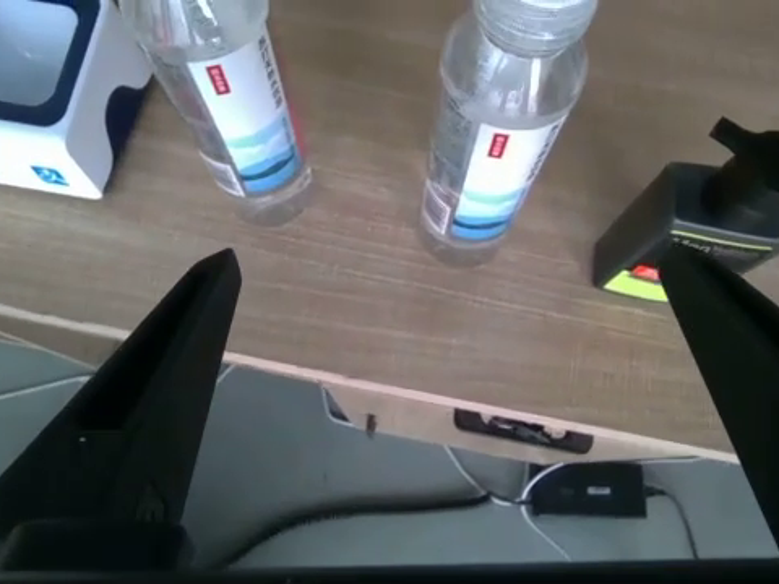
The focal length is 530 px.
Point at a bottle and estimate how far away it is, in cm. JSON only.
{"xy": [513, 64], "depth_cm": 18.2}
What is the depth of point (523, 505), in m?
0.984
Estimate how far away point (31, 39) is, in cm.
31.1
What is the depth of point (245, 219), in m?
0.338
